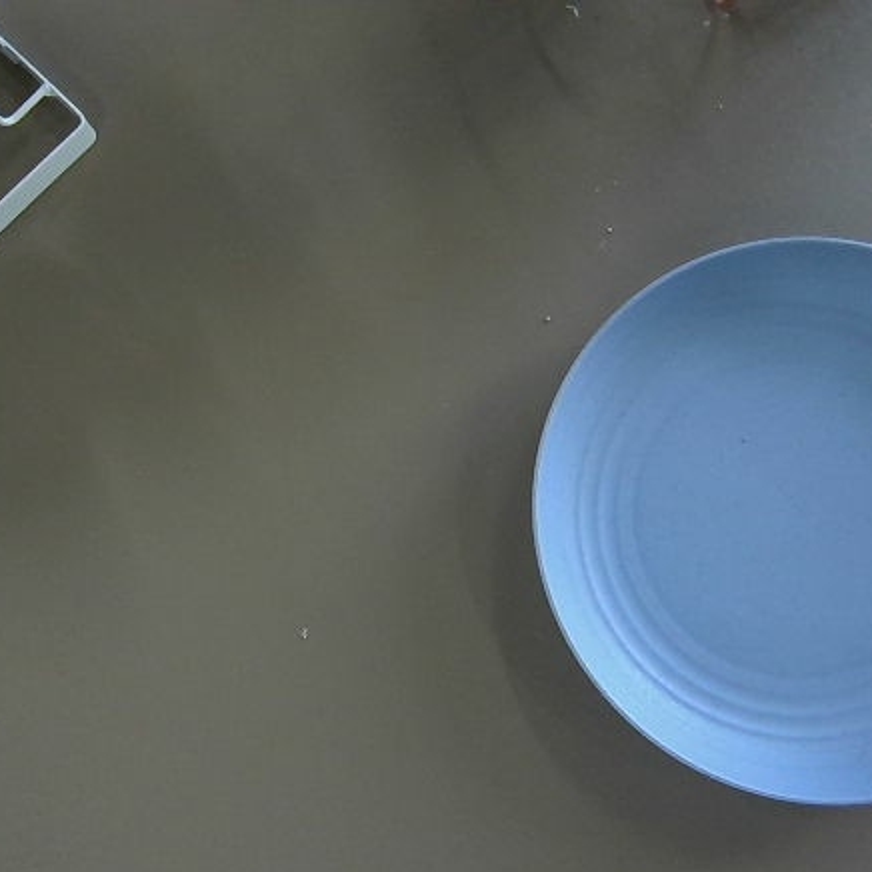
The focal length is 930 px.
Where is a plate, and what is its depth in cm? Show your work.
Pixel: (797, 481)
Edge pixels: (798, 239), (798, 801)
Apparent size = 801 - 239 = 562 px
Real size ≈ 22.5 cm
Distance = focal length · real size / apparent size = 930 · 22.5 / 562 = 37.2 cm
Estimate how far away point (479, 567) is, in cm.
39.7
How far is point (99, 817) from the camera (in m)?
0.386
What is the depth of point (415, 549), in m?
0.398
